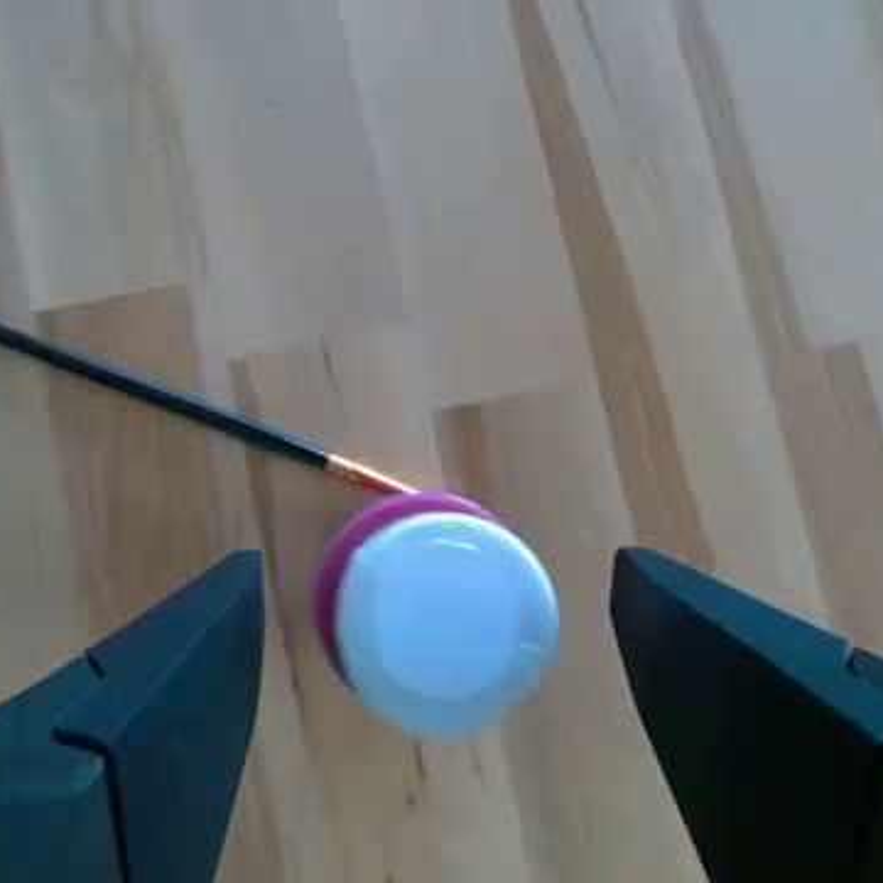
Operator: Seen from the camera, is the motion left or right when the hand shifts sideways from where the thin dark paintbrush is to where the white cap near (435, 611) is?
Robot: right
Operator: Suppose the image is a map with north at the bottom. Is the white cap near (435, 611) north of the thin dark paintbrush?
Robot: yes
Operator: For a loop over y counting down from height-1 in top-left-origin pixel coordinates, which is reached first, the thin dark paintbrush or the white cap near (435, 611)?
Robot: the white cap
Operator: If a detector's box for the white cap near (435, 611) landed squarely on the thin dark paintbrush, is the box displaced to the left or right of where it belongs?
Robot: left
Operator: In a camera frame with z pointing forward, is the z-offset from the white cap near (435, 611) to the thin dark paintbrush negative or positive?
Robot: positive
